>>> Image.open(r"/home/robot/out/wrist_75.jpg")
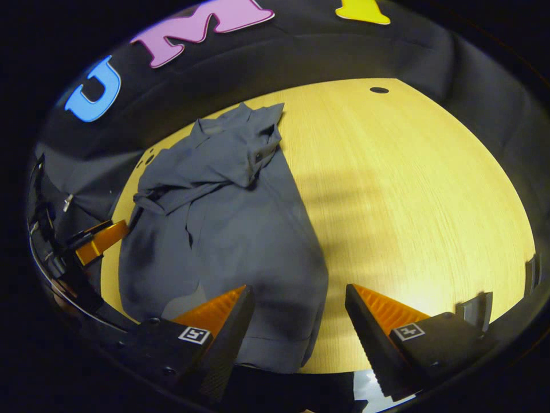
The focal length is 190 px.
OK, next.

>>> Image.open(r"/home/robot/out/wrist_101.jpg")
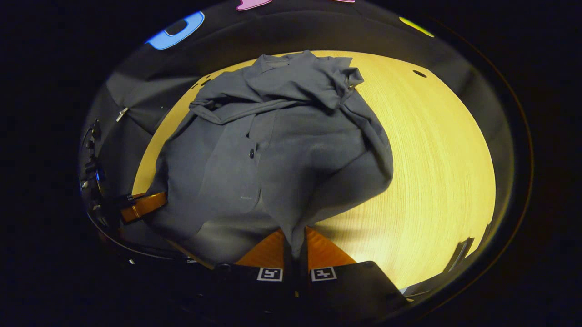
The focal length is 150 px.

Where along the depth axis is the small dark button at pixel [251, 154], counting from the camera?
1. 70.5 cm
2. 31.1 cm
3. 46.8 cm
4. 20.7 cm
4
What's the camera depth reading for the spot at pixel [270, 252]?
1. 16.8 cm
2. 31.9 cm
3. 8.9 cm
3
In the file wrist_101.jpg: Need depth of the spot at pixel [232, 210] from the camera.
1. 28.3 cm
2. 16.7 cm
2
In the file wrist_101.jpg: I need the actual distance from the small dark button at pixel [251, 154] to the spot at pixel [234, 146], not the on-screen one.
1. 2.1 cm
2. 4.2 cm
2
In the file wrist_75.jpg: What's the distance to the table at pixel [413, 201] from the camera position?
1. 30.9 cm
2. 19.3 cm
2
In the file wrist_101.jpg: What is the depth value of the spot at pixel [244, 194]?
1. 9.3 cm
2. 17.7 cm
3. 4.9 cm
2
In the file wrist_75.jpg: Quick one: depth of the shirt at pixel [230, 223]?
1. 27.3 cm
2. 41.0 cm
1
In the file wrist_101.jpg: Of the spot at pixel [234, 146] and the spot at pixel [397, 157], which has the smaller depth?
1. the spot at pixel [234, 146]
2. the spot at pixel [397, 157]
2
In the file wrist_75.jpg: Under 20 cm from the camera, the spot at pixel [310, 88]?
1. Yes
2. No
2
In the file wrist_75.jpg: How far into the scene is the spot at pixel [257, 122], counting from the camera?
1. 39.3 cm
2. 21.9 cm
1
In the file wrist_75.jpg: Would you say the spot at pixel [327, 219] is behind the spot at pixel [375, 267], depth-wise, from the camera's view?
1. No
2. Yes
2
